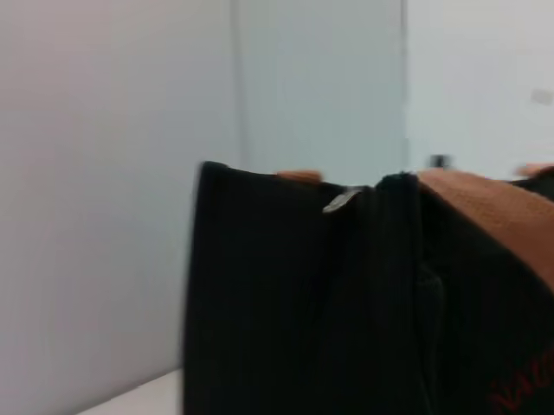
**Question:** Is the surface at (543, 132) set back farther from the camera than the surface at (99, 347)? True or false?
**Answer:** True.

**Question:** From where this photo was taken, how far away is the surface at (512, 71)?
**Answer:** It's 79 cm away.

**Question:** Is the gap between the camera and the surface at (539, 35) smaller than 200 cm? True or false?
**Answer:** True.

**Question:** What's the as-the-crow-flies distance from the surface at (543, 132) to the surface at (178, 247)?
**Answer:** Approximately 58 cm.

